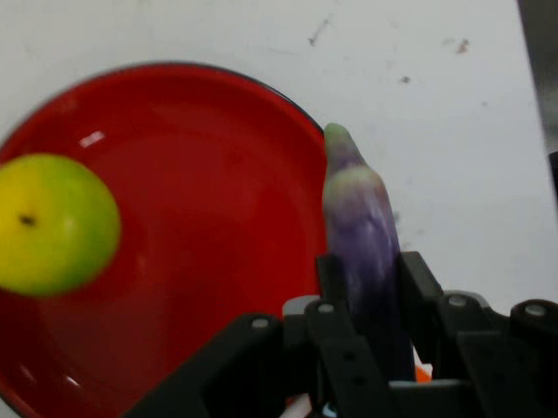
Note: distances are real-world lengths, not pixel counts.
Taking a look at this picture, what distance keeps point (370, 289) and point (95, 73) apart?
32.0cm

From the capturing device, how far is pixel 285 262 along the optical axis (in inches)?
15.43

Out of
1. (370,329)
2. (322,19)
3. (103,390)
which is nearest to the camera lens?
(370,329)

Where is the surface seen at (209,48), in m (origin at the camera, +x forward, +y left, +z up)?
(0.442, 0.051, 0.118)

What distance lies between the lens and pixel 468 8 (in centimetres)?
45.2

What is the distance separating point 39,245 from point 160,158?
11.0 cm

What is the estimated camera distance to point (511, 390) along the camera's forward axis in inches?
4.16

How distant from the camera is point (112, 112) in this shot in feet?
1.334

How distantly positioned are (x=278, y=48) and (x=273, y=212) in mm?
128

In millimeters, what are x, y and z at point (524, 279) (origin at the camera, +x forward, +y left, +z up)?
(400, -162, -47)

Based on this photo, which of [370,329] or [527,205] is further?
[527,205]

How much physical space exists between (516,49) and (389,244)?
313 mm

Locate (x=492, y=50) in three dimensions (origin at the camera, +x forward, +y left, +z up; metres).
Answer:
(0.444, -0.155, 0.116)

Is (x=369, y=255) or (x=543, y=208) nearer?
(x=369, y=255)

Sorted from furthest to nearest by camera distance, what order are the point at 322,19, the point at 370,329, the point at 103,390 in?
the point at 322,19, the point at 103,390, the point at 370,329

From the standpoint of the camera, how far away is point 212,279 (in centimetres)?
39.1

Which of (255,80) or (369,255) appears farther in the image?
(255,80)

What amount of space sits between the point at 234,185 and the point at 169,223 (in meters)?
0.050

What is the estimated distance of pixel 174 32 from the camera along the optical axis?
446 millimetres

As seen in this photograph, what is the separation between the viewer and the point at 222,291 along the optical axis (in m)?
0.389

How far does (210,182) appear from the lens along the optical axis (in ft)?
1.338

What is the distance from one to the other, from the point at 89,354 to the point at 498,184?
0.292 meters

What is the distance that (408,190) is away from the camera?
413 millimetres
